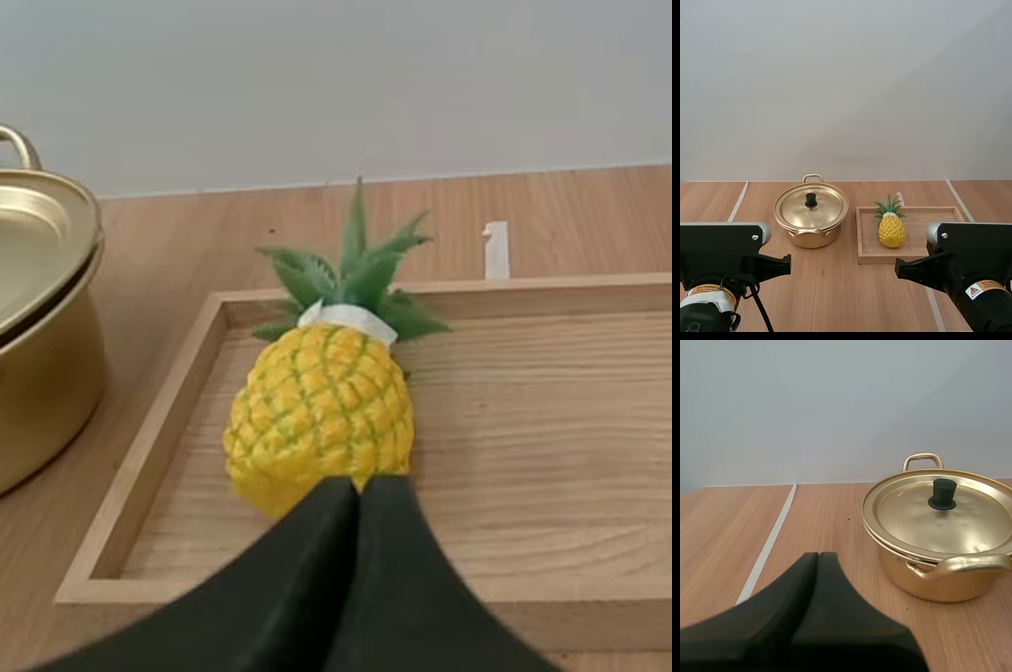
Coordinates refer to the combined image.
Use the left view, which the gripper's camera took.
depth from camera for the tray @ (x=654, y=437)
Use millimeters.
277 mm
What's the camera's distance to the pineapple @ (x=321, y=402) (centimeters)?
23.9 cm
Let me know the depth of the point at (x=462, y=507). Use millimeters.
269 mm
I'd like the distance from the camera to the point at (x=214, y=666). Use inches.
2.5 in
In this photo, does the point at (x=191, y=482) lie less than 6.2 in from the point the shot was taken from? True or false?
false
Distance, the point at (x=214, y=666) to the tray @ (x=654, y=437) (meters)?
0.247 m
